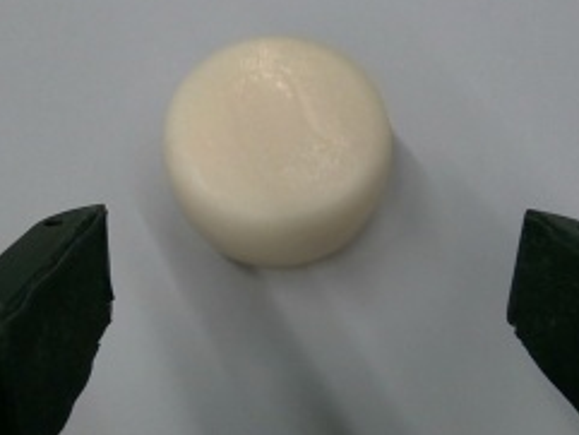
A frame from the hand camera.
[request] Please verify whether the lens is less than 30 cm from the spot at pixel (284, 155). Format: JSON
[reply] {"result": true}
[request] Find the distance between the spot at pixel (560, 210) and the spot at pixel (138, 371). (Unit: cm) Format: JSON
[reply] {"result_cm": 14.3}
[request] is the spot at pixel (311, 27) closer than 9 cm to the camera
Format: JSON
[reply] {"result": false}
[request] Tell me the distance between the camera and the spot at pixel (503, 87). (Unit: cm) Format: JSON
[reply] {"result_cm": 19.0}
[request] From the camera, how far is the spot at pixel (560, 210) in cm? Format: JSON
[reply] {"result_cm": 17.5}
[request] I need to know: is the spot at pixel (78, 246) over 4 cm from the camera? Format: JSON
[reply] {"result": true}
